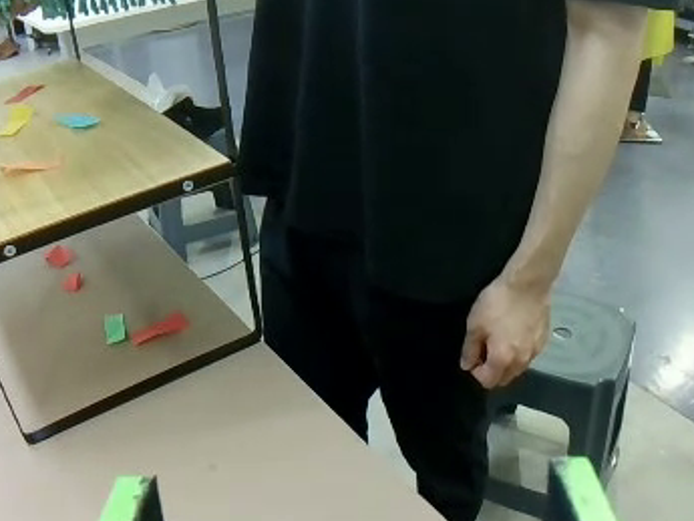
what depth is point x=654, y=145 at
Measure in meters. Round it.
Approx. 2.95 m
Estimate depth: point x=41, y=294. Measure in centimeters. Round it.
Approx. 66 cm
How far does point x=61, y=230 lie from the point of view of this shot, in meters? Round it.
Approx. 0.45 m
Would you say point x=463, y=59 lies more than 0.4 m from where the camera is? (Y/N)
Y
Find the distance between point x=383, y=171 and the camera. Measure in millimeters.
Approx. 654 mm
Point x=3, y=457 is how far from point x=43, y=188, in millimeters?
Approx. 202 mm
